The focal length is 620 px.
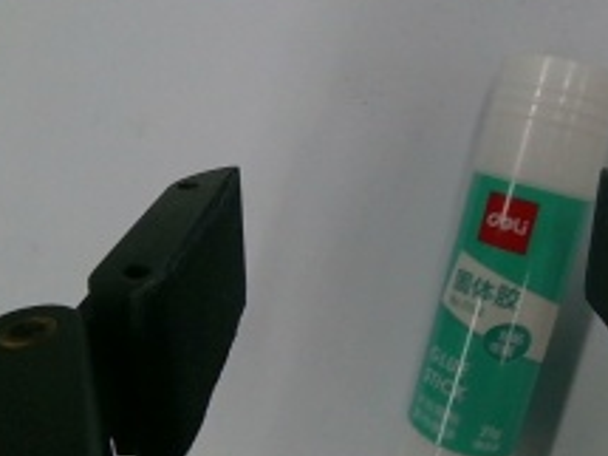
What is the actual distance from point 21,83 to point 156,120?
6.8cm

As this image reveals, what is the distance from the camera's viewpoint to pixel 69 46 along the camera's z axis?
22.2 cm

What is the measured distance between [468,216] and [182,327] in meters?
0.069

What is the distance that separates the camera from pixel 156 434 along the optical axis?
8.0cm

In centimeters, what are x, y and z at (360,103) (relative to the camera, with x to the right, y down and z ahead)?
(1.5, -3.3, 16.3)

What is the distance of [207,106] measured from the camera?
0.623 ft

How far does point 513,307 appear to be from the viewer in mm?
119

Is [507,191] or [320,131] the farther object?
[320,131]

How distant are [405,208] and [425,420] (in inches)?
2.09

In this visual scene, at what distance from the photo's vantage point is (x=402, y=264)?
15.7 centimetres

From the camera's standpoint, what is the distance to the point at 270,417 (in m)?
0.179

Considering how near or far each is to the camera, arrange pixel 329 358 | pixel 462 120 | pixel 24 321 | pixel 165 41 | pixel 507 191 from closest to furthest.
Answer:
1. pixel 24 321
2. pixel 507 191
3. pixel 462 120
4. pixel 329 358
5. pixel 165 41

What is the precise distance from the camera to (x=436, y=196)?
0.152 meters

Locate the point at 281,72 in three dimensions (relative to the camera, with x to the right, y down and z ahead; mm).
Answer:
(-6, -44, 176)

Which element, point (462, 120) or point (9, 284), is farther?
point (9, 284)

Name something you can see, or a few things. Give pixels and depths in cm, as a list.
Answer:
- glue stick [507, 304]: 11.9 cm

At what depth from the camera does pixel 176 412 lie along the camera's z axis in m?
0.080

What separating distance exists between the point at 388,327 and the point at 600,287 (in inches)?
2.43
